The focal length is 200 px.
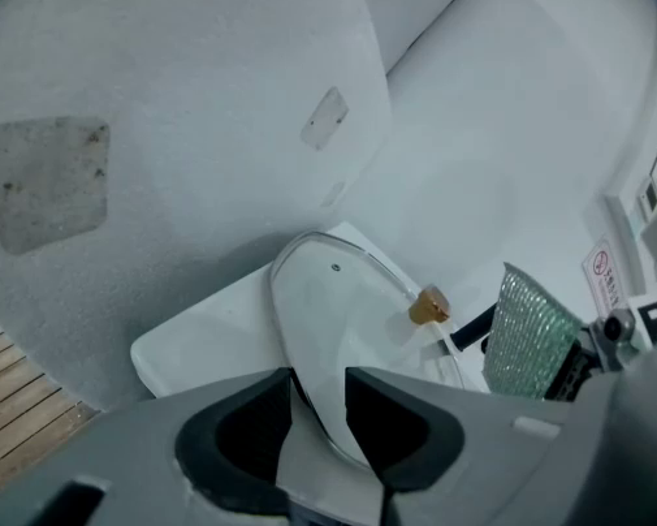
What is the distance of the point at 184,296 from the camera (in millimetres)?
175

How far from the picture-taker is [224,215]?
0.513 ft

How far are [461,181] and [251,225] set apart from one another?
402mm

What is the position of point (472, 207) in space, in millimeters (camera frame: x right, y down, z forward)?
(301, -118, 356)

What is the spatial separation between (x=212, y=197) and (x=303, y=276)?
0.397 ft

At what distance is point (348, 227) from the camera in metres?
0.40

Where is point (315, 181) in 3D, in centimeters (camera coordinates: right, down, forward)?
(-1.7, -11.2, 26.1)

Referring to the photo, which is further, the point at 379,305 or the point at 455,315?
the point at 455,315

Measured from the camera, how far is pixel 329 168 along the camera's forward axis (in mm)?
266

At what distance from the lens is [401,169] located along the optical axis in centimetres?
37.7

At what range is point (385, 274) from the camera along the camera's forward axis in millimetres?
335

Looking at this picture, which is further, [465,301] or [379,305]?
[465,301]

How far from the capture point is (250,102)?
0.10 meters

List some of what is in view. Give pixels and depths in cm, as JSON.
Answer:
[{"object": "lid", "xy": [337, 302], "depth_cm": 22.3}]

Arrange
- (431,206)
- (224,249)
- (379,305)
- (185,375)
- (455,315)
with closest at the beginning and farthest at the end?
(185,375)
(224,249)
(379,305)
(431,206)
(455,315)

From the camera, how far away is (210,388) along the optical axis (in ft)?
0.22

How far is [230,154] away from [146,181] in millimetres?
58

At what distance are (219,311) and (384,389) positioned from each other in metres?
0.12
